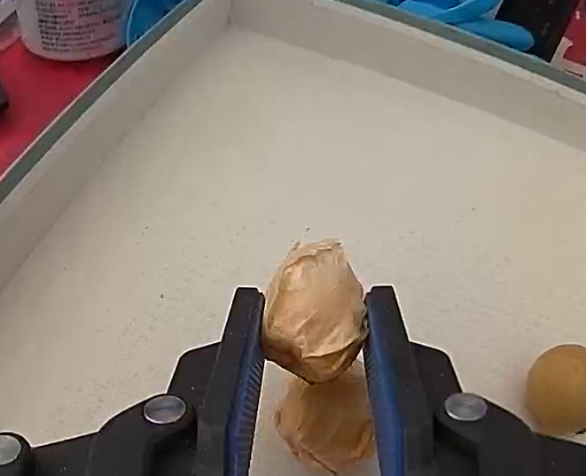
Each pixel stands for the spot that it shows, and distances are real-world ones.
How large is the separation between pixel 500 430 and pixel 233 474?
0.04 meters

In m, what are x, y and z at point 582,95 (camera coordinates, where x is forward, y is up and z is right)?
(0.214, 0.061, 0.130)

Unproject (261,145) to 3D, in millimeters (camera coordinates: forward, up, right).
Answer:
(208, 35, -12)

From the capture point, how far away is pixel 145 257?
0.562 ft

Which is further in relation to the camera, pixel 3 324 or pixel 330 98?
pixel 330 98

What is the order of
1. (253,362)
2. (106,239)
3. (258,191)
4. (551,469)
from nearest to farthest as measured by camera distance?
(551,469), (253,362), (106,239), (258,191)

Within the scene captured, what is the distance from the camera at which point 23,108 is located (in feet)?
0.68

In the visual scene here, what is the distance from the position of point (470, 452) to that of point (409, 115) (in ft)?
0.59

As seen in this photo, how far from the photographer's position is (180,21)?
8.08 inches

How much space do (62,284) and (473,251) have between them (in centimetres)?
14.1

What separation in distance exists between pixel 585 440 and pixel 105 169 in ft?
0.62

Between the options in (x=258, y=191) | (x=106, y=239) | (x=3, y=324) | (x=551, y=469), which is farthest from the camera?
(x=258, y=191)

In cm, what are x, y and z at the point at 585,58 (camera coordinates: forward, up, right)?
(30.1, 11.1, 18.9)

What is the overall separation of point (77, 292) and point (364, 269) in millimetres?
93

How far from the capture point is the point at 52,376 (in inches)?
5.62

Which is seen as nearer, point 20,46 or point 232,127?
point 232,127

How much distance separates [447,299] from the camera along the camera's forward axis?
0.579ft

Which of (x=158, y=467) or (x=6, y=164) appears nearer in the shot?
(x=158, y=467)

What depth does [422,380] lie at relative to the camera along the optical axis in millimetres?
90

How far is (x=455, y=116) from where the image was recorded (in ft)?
0.77

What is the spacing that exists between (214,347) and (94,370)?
6.2cm

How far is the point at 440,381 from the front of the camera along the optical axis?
9.1 centimetres

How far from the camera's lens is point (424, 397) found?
85 mm
